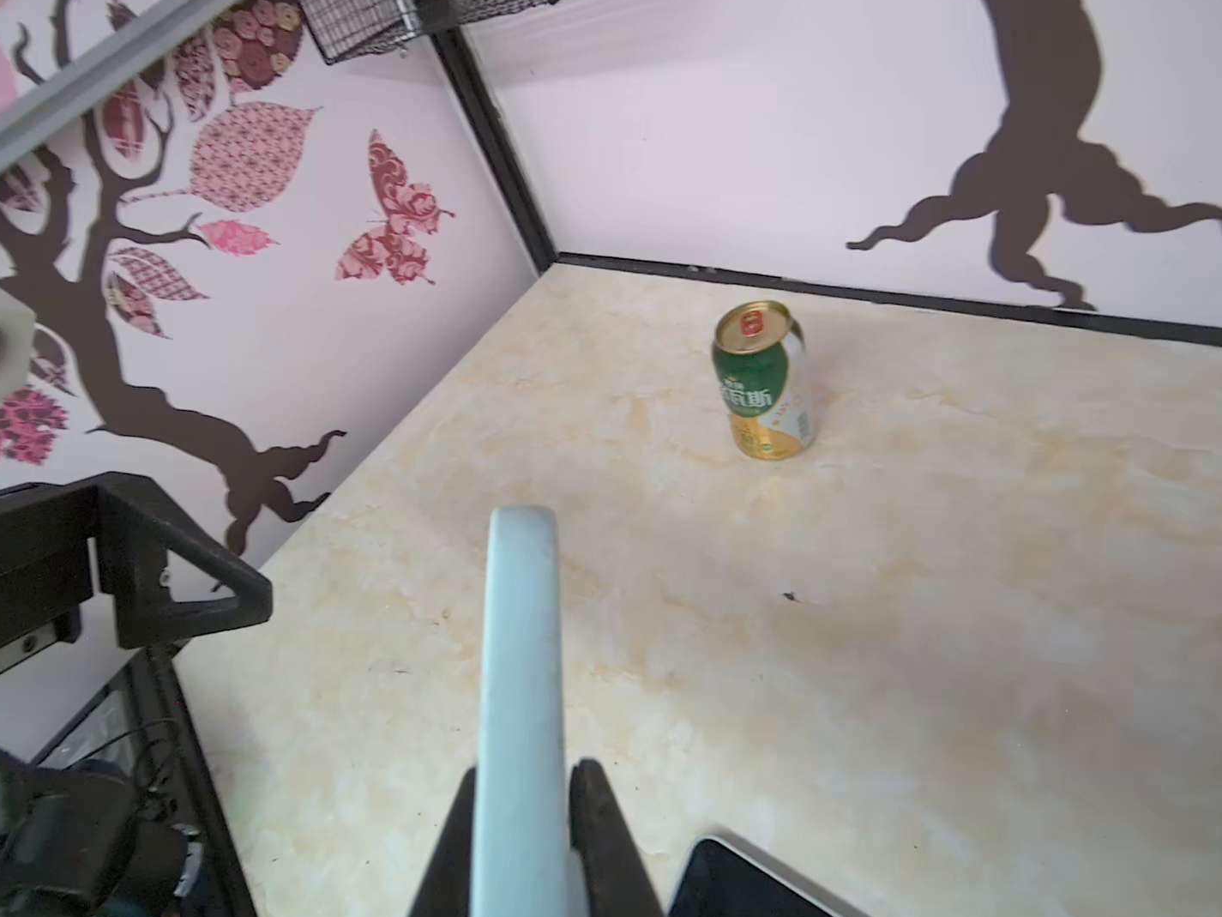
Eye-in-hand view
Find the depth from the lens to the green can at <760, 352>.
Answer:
about 40.9 cm
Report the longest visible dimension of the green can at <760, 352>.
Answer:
about 12.0 cm
